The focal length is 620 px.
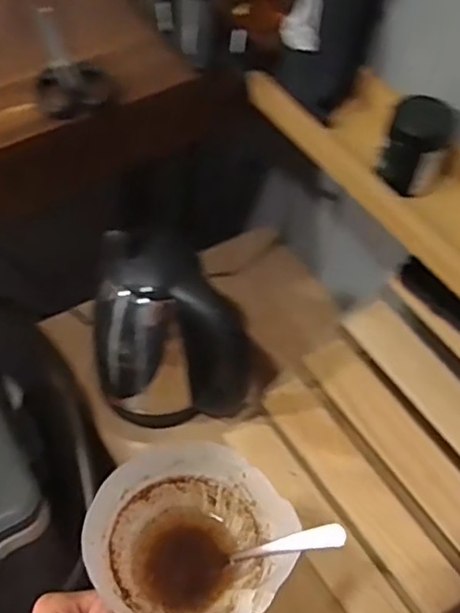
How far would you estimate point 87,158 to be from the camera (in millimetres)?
1006

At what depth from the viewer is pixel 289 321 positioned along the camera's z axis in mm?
858

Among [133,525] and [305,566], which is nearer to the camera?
[133,525]

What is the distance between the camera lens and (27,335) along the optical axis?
3.478 feet

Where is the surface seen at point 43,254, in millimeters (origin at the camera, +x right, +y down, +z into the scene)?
(-305, -82, 1032)

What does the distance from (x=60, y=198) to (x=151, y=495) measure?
0.726m

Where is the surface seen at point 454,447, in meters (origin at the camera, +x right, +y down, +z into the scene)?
(0.234, 0.149, 0.640)

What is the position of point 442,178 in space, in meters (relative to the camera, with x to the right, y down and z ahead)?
(0.196, -0.115, 0.600)

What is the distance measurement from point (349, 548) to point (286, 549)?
1.162 feet

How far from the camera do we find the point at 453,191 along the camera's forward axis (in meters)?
0.593

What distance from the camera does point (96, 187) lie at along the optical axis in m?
1.048

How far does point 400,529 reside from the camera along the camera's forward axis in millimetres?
644

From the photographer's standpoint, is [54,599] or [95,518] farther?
[54,599]

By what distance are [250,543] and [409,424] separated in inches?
13.94

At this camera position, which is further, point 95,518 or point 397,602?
point 397,602

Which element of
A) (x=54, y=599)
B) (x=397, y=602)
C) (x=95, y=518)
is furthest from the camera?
(x=397, y=602)

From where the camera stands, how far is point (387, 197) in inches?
23.73

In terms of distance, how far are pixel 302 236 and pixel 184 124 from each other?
30.2 centimetres

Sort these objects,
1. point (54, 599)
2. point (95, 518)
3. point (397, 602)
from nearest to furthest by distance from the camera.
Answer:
1. point (95, 518)
2. point (54, 599)
3. point (397, 602)

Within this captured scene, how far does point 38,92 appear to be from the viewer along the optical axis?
2.017ft

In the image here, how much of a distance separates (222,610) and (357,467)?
378 millimetres

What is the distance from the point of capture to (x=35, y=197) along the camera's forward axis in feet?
3.190

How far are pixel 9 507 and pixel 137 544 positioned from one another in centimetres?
33.1
